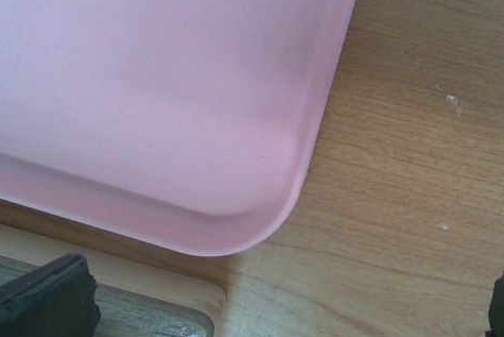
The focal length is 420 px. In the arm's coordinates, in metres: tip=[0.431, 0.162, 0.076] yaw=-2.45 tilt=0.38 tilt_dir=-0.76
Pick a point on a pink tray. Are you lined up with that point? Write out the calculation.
Pink tray: at (148, 33)
Spot straight below the gripper: (304, 215)
Offset right in the image ~ -0.058 m
Offset up in the image ~ 0.068 m
Image right, in the arm's axes = (cos(yaw), sin(yaw)) = (cos(-2.45), sin(-2.45)) = (-0.770, -0.638)
Image up, in the arm's axes = (-sin(yaw), cos(yaw)) = (0.638, -0.770)
Move = offset right * image right + offset up * image up = -0.058 * (-0.770, -0.638) + 0.068 * (0.638, -0.770) = (0.088, -0.015) m
Goal = tip + move = (0.431, 0.162) + (0.088, -0.015) = (0.519, 0.147) m
Length of the move = sqrt(0.088**2 + (-0.015)**2) = 0.089 m
Lined up (within 0.02 m)? 0.089 >= 0.02, so no
